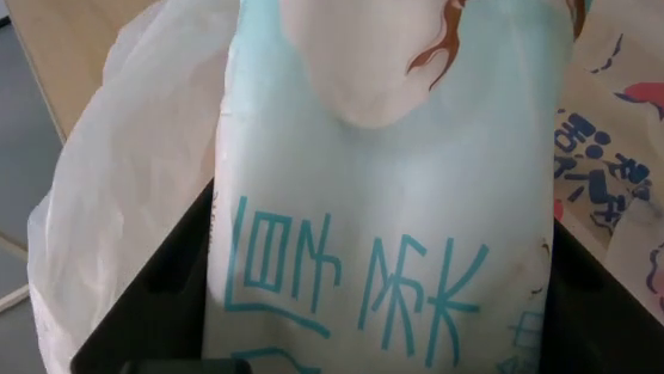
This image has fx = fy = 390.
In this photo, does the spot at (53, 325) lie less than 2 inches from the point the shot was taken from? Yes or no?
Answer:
no
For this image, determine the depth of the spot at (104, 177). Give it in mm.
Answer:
129
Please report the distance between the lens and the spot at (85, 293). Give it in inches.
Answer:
4.5
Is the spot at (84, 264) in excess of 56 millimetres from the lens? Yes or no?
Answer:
yes
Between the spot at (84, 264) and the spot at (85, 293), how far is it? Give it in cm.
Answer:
0.9
